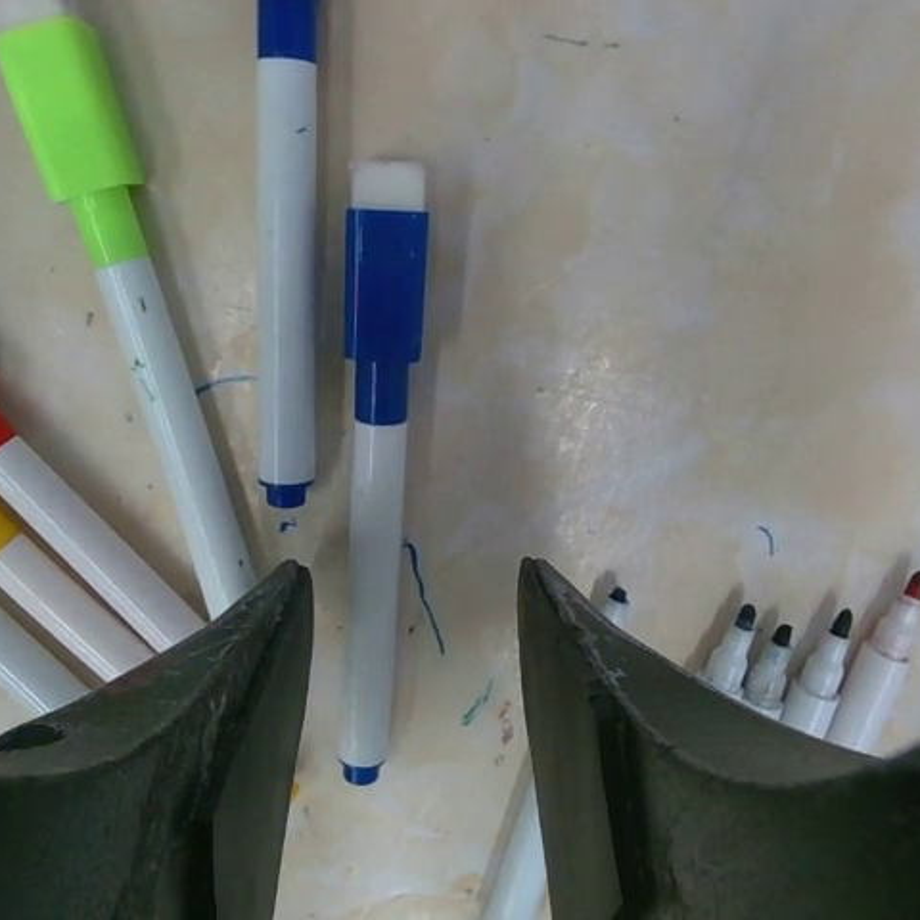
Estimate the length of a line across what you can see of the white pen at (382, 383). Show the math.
Physical size ≈ 11.4 cm
Endpoints: (371, 783), (389, 164)
Size in the image = √((389 - 371)² + (783 - 164)²) = 619 px
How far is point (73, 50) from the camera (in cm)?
11.9
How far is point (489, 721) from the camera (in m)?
0.166
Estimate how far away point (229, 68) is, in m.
0.131
